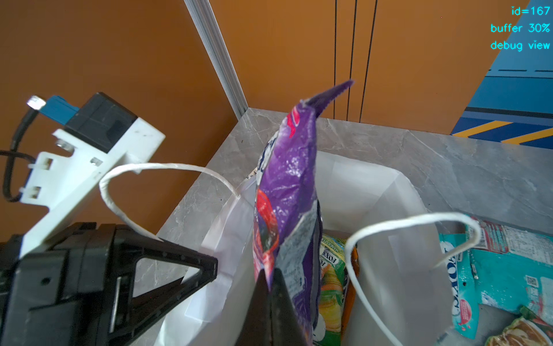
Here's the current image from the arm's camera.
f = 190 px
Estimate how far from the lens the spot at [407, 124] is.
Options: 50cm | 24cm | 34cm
50cm
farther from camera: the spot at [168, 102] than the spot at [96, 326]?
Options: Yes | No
Yes
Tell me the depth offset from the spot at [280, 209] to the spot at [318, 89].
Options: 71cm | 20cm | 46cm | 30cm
46cm
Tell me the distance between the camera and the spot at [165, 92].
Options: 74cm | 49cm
49cm
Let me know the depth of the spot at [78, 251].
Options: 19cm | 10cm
10cm
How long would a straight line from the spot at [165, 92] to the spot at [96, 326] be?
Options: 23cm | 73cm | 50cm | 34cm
50cm
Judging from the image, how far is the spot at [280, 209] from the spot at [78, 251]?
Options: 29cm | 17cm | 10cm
10cm
